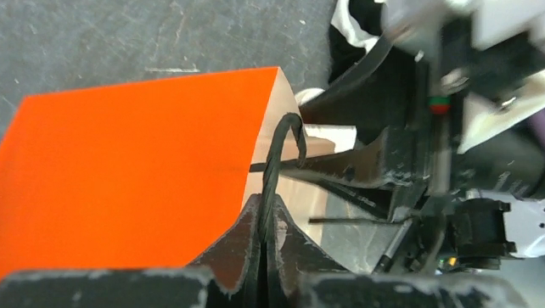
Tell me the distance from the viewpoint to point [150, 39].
47.2cm

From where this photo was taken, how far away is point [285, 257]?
8.4cm

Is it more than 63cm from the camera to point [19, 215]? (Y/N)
N

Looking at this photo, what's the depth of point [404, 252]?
54.1cm

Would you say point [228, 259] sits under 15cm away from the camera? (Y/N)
Y

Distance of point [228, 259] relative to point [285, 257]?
1.3cm

